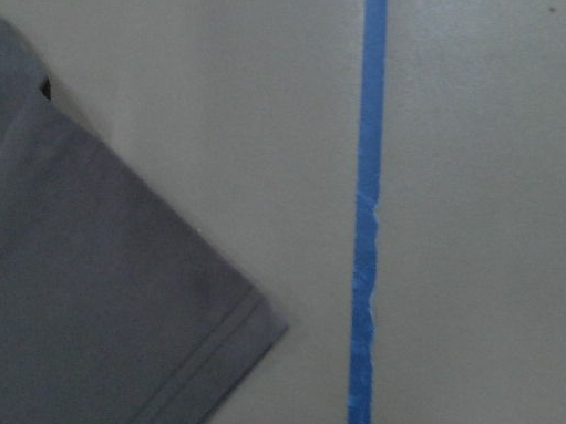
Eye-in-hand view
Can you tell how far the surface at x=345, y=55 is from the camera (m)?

0.233 meters

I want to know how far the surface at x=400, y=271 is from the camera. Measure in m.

0.221 meters

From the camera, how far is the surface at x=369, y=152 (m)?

0.227 meters

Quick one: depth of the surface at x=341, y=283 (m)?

0.224 meters

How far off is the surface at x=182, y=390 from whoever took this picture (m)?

0.230 meters

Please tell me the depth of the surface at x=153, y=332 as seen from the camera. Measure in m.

0.234 meters

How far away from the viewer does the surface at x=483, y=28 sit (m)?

0.225 meters

